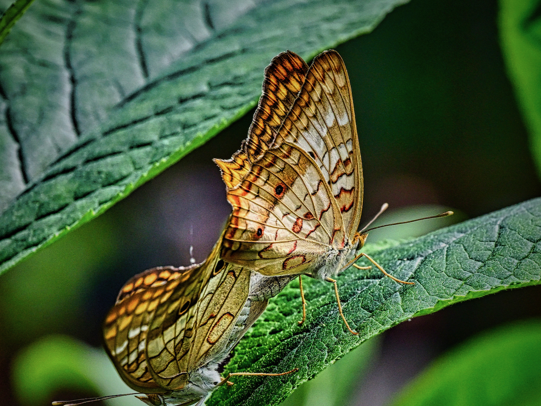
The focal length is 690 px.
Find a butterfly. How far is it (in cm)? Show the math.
Position in the image: (297, 177)
Edges: (300, 322), (305, 64)
Size in pixels = sqrt((305 - 300)^2 + (322 - 64)^2) = 258 px
Real size: about 3.5 cm
Depth = focal length * real size / size in pixels = 690 * 3.5 / 258 = 9.4 cm
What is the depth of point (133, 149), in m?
0.089
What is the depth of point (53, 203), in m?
0.086
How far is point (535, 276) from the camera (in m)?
0.074
